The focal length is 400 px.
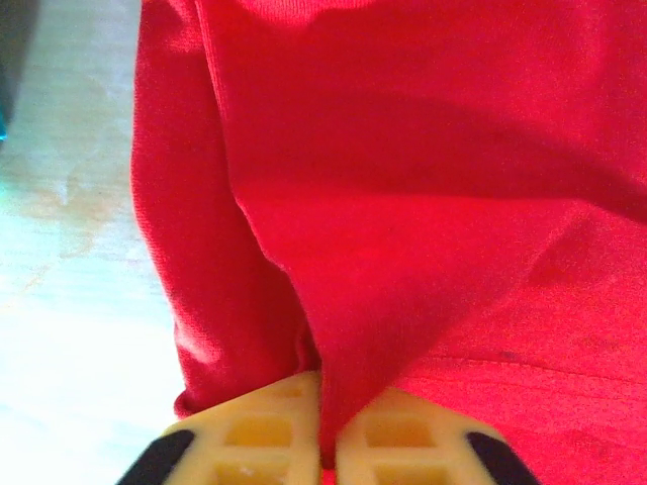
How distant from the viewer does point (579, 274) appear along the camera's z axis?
0.10 m

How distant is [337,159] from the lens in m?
0.09

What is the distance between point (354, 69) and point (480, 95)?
2.9 cm

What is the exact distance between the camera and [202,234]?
96 mm

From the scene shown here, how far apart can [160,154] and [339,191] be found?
4.3 cm

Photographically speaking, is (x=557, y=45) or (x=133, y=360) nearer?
(x=557, y=45)

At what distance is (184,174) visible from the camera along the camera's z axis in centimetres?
9.4

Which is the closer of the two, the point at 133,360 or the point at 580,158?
the point at 580,158

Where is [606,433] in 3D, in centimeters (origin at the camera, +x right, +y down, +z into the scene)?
(7.9, 5.4, 11.0)

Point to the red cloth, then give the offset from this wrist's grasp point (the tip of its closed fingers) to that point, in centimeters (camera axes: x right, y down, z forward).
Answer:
(404, 202), offset (1.8, -3.9, -0.1)

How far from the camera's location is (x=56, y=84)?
0.09 metres

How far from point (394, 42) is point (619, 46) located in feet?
0.16

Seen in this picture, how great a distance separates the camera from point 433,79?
90mm

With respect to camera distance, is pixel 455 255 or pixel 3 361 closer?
pixel 455 255

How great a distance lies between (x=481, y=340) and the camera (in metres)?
0.10

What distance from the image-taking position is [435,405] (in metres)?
0.07

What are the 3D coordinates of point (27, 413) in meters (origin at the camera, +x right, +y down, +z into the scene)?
(-0.089, 0.052, 0.119)

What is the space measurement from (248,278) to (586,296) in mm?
84
